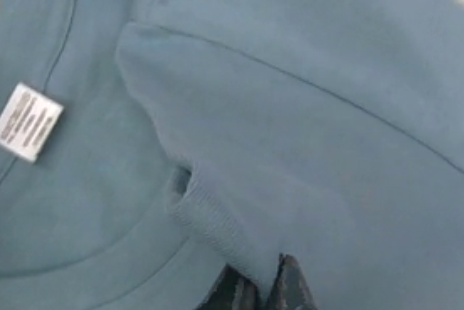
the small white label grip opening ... 0.020 m
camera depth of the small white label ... 0.256 m
